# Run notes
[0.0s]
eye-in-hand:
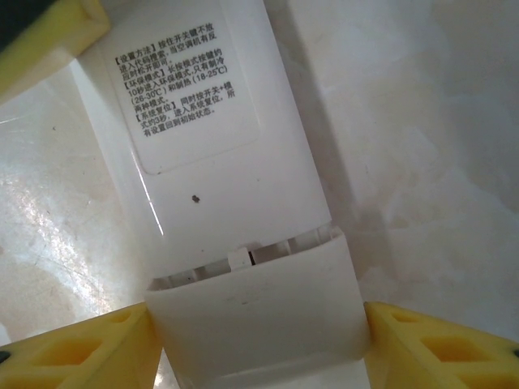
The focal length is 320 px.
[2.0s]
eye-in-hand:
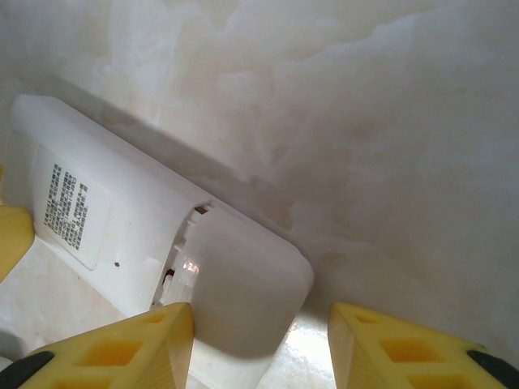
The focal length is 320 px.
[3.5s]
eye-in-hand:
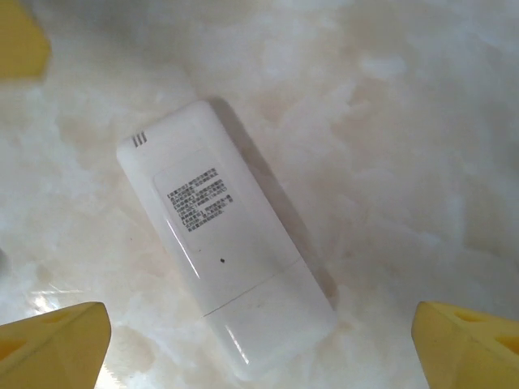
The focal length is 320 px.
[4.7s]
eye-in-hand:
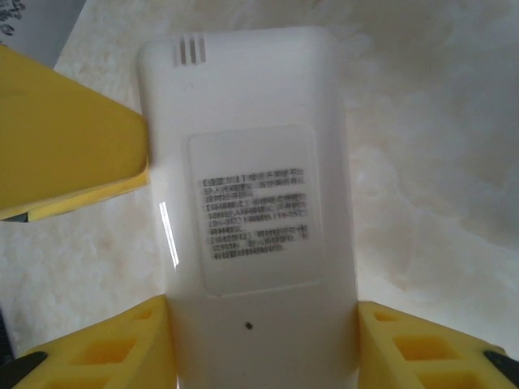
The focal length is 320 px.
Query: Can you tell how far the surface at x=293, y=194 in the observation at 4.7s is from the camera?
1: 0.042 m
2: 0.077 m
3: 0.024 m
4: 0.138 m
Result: 2
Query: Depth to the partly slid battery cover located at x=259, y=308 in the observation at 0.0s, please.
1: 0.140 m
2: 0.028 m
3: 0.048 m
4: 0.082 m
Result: 4
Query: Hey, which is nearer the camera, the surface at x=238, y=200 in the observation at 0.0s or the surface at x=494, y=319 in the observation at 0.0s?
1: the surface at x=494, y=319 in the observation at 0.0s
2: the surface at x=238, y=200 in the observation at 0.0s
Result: 2
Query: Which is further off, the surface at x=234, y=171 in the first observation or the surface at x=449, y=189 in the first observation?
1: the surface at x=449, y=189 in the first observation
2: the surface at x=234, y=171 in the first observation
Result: 1
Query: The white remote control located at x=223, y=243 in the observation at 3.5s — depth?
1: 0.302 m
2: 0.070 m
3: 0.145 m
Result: 3
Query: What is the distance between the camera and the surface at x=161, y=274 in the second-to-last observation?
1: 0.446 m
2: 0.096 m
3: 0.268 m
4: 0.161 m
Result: 4
